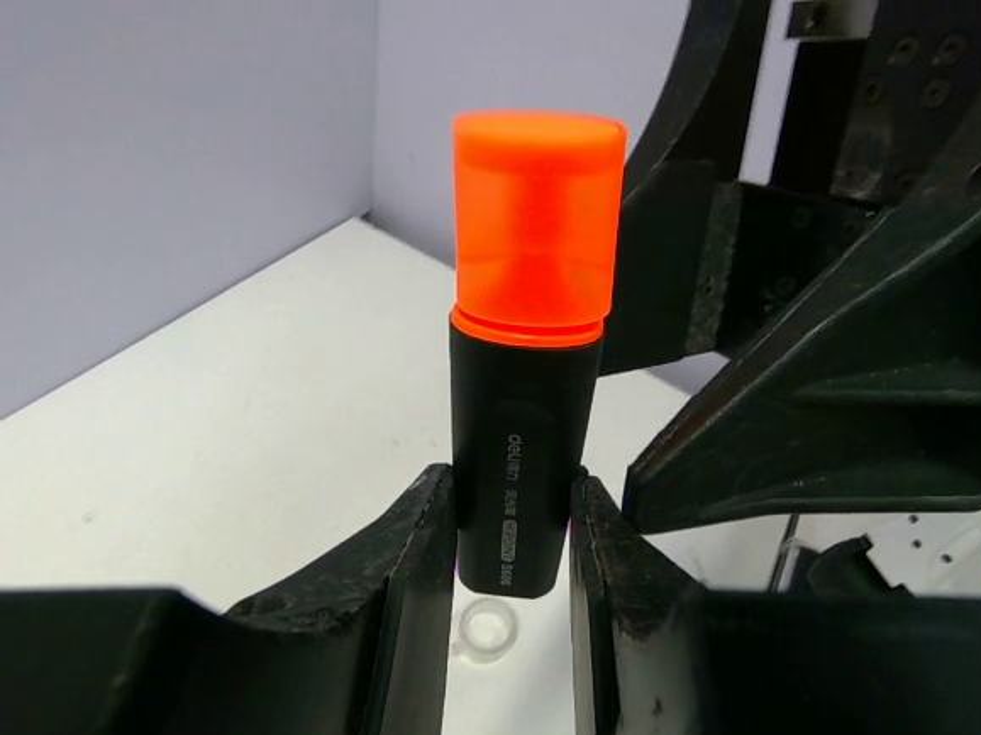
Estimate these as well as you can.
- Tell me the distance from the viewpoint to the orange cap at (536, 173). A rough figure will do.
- ~4 inches
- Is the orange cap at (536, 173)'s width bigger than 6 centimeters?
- nope
